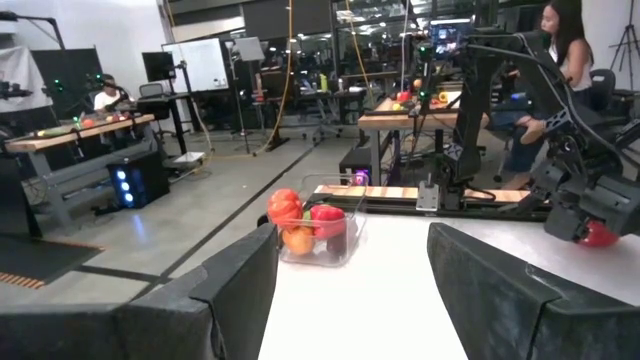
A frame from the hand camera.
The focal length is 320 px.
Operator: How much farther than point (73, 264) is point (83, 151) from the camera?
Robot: It's 68 cm farther away.
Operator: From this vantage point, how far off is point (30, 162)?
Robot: About 280 cm from the camera.
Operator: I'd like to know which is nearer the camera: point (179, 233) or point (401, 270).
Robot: Going with point (401, 270).
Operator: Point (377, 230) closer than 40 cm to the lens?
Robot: No
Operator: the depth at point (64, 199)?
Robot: About 295 cm.
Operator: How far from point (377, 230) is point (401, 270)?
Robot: approx 16 cm
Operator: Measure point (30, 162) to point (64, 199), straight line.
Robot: Around 40 cm.
